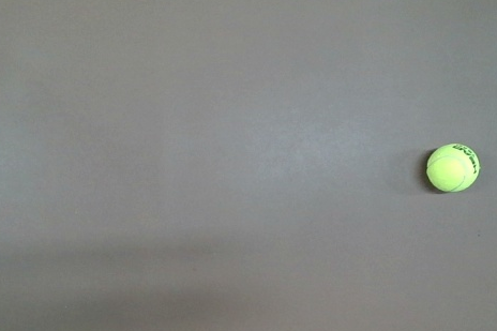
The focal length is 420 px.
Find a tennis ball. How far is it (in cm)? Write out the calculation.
Location: (453, 166)
Edge pixels: (453, 144), (453, 191)
Span in the image = 191 - 144 = 47 px
Actual span: about 6.4 cm
Distance = focal length * actual span / span in the image = 420 * 6.4 / 47 = 57.2 cm
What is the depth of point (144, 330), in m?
0.63
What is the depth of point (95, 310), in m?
0.63
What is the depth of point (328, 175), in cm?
60.8
